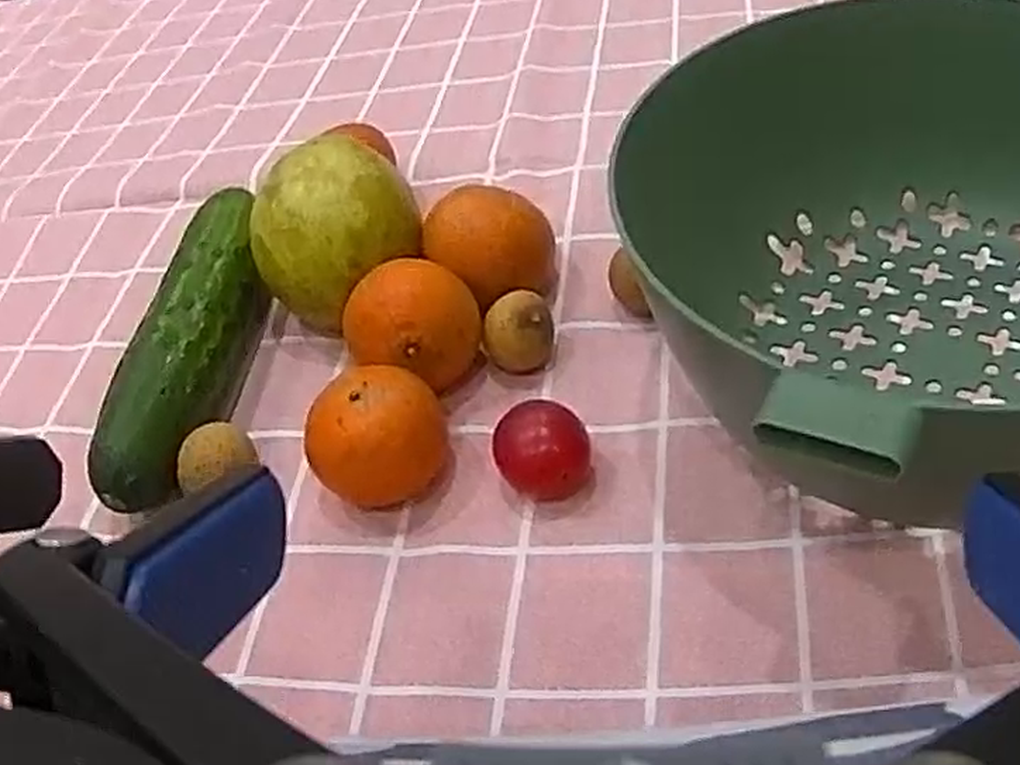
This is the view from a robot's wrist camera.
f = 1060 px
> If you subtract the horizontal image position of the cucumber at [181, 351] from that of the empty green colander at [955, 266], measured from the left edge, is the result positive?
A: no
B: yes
B
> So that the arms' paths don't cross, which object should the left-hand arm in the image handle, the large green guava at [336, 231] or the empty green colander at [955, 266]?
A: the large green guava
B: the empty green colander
A
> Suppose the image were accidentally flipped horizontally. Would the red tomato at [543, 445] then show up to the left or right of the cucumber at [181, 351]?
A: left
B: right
A
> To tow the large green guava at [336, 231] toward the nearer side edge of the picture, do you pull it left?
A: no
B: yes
B
